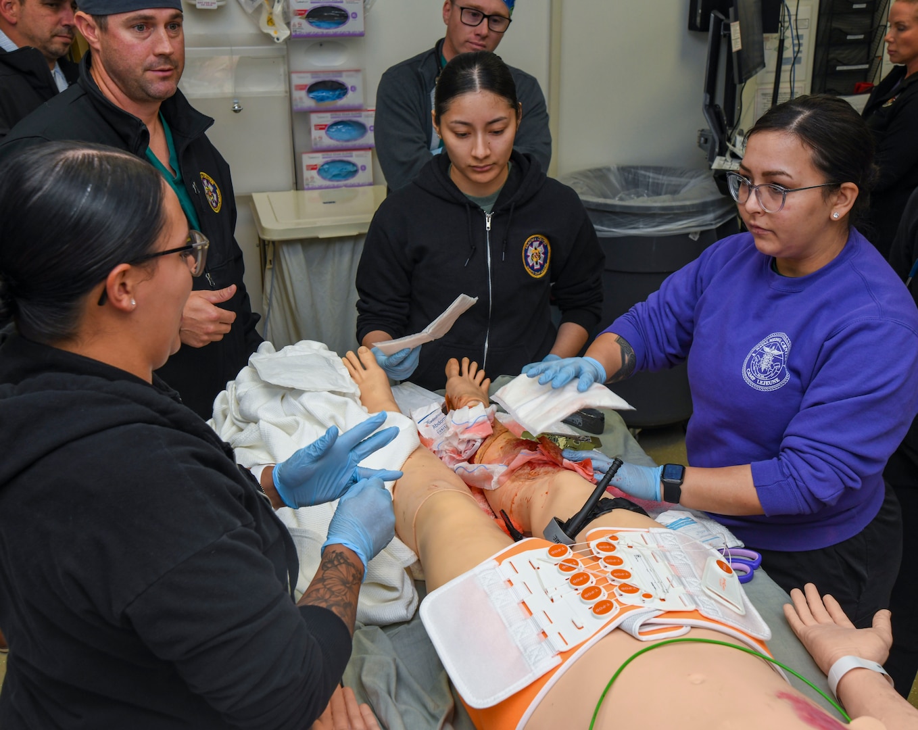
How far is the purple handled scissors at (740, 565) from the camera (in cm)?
144.5
